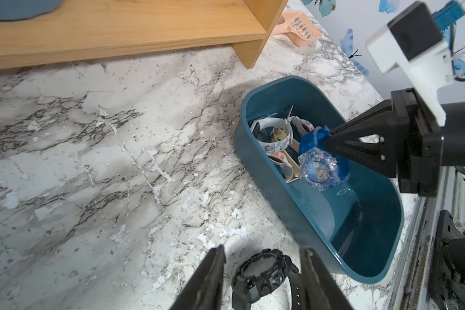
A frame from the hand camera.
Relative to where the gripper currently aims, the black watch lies zero inches to the right and four inches down.
